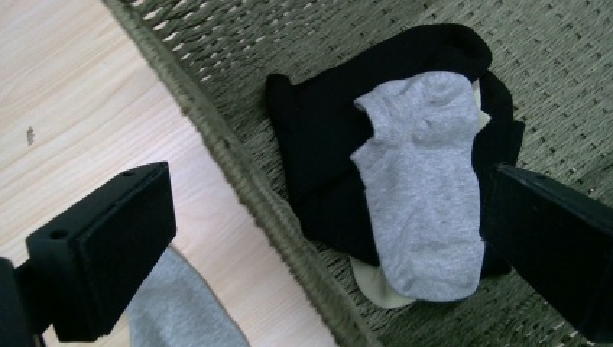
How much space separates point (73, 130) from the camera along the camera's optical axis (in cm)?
25.1

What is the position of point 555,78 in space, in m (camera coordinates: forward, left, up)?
(0.230, -0.186, 0.070)

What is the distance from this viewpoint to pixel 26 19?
0.269 metres

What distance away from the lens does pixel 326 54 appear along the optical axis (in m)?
0.243

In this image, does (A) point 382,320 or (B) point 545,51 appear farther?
(B) point 545,51

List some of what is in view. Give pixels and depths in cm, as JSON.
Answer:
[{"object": "grey sock", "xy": [177, 310], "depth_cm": 21.5}]

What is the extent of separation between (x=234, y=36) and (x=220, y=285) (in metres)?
0.173

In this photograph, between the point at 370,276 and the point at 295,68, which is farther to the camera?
the point at 295,68

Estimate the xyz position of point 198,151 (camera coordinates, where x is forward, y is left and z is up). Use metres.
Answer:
(0.244, 0.083, 0.017)

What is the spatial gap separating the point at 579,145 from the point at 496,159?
0.068 meters

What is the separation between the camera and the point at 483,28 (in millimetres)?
240

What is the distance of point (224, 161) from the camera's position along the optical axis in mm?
119

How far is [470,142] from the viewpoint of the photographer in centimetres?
19.5

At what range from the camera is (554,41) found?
235 mm

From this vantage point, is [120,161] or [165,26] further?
[120,161]

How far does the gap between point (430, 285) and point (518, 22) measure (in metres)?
0.212

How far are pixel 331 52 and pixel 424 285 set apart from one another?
177 millimetres

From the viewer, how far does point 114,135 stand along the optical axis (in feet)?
0.817
